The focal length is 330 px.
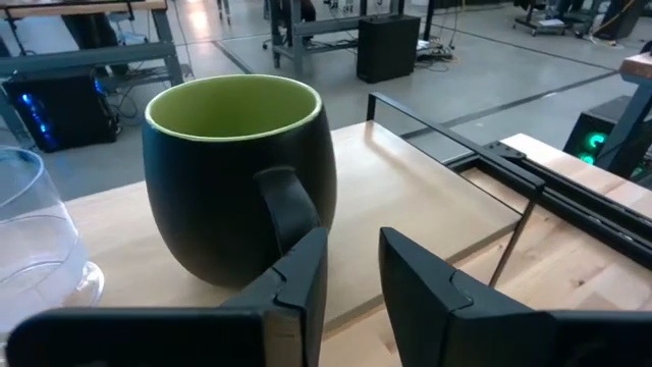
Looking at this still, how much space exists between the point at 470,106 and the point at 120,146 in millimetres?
2496

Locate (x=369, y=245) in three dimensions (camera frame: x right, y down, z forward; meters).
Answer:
(0.029, 0.042, 0.236)

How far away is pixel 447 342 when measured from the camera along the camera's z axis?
0.200 feet

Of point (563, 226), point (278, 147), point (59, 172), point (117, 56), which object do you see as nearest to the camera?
point (278, 147)

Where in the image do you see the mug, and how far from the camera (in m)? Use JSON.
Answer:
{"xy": [225, 167], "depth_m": 0.141}

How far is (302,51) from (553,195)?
289.6 centimetres

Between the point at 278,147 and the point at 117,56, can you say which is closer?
the point at 278,147

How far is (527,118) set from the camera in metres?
2.407

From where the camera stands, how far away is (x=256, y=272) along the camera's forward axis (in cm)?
17.7

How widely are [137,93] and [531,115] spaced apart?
3046mm

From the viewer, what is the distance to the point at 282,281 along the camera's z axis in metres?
0.067

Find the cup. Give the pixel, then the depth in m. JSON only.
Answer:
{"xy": [37, 240], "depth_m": 0.156}

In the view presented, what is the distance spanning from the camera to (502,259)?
28.4 cm

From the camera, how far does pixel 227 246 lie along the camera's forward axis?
16.4 cm

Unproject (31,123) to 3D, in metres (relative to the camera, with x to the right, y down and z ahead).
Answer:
(-1.742, -0.366, 1.913)

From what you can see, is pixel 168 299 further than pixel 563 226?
No

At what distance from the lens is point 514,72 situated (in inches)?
126.40

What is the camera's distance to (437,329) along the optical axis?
6.5 cm

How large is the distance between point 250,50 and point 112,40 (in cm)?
150.6
